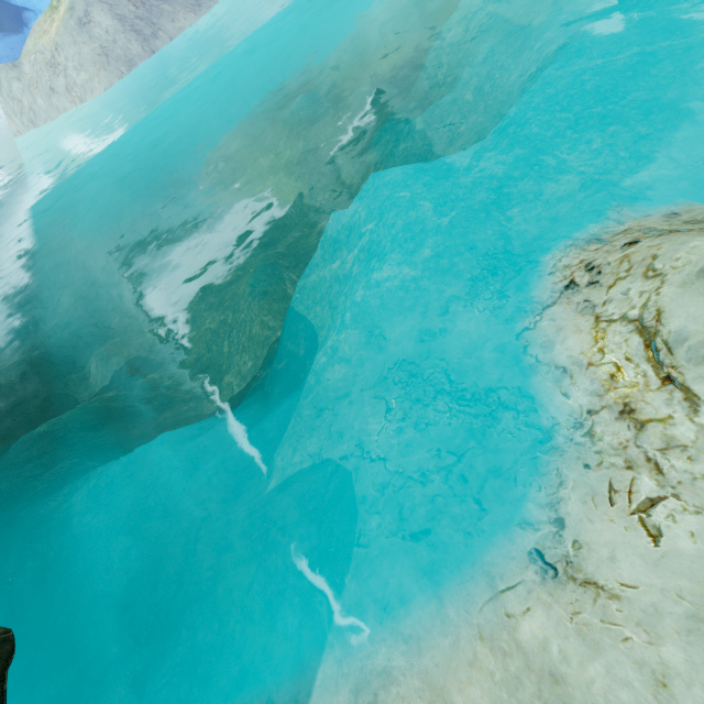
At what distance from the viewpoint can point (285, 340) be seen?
9.89 m

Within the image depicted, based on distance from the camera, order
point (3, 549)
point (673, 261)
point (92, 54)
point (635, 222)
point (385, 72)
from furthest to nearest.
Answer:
1. point (92, 54)
2. point (385, 72)
3. point (3, 549)
4. point (635, 222)
5. point (673, 261)

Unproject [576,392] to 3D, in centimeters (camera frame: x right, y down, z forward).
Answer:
(255, 46, 400)

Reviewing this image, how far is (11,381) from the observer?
20656mm

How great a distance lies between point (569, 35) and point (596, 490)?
474 inches

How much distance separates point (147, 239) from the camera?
74.1 ft

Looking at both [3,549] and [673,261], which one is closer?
[673,261]

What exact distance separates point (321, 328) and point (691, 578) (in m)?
7.14

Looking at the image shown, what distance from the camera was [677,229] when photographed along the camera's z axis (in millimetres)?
3994

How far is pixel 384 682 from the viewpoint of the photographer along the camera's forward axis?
3322 mm

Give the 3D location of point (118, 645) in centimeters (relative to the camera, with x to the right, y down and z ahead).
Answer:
(-366, 459, 551)

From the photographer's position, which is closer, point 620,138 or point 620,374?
point 620,374

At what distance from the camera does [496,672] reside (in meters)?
2.94

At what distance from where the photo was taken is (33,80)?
2552cm

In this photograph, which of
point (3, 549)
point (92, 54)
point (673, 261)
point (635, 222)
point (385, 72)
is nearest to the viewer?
point (673, 261)

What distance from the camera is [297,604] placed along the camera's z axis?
4320 millimetres

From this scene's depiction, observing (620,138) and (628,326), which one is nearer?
(628,326)

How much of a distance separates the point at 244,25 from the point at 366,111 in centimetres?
1354

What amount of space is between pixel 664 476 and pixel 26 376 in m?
28.4

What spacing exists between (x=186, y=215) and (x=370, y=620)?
23975mm

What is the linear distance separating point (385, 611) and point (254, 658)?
1.71 m

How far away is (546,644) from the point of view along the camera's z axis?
2.90 metres

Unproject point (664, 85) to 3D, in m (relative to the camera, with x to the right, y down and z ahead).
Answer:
(5.61, -4.78, 6.30)
